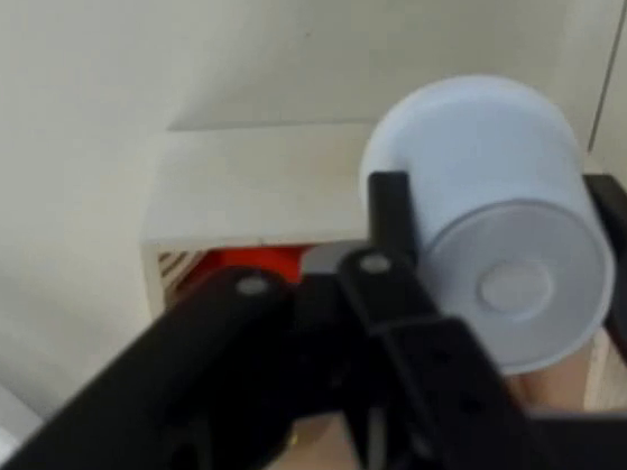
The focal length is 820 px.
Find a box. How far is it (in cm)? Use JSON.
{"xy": [256, 186], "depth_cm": 23.3}
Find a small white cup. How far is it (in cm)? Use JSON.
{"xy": [489, 154], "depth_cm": 15.4}
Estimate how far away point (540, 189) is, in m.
0.144
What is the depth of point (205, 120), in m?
0.264
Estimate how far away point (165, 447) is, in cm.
9.0
